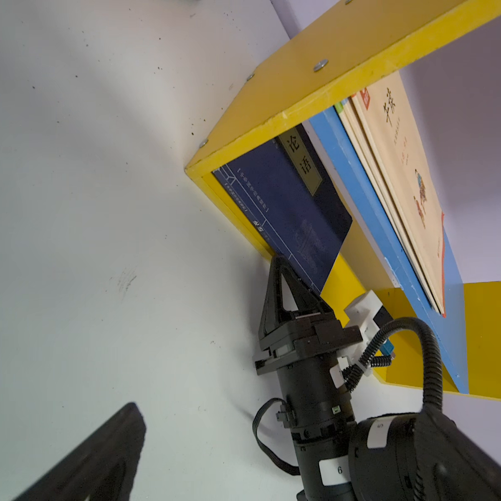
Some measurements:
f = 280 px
gripper move to the navy book (L/R, U/D, F/B) - 1 millimetre left, 14 millimetres up, 255 millimetres forward
